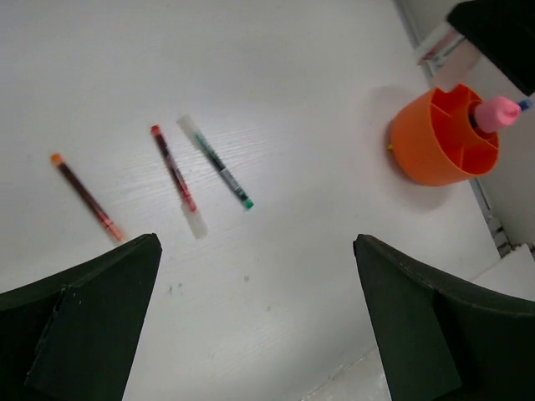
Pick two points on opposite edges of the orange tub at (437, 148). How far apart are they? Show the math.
Actual size ~ 13.4 cm
Edge pixels: (422, 95), (461, 179)
Size in pixels = sqrt((461 - 422)**2 + (179 - 95)**2) = 93 px
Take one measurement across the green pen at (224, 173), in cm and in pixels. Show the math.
Actual size ~ 14.1 cm
Edge pixels: (181, 117), (251, 207)
Size in pixels = sqrt((251 - 181)**2 + (207 - 117)**2) = 114 px
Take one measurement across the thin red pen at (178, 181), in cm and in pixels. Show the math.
Actual size ~ 11.2 cm
Edge pixels: (153, 126), (193, 212)
Size in pixels = sqrt((193 - 153)**2 + (212 - 126)**2) = 95 px
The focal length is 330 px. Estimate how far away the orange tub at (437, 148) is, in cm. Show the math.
Depth = focal length * actual size / size in pixels = 330 * 13.4 / 93 = 47.5 cm
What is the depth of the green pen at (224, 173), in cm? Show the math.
Depth = focal length * actual size / size in pixels = 330 * 14.1 / 114 = 40.8 cm
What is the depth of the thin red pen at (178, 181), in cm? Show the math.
Depth = focal length * actual size / size in pixels = 330 * 11.2 / 95 = 38.9 cm
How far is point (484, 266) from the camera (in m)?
0.57
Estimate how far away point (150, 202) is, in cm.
37.0
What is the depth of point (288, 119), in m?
0.47
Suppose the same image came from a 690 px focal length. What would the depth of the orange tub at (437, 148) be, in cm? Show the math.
Depth = focal length * actual size / size in pixels = 690 * 13.4 / 93 = 99.4 cm
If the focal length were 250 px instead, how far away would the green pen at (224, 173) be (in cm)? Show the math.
Depth = focal length * actual size / size in pixels = 250 * 14.1 / 114 = 30.9 cm
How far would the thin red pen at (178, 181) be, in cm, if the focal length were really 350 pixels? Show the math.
Depth = focal length * actual size / size in pixels = 350 * 11.2 / 95 = 41.3 cm
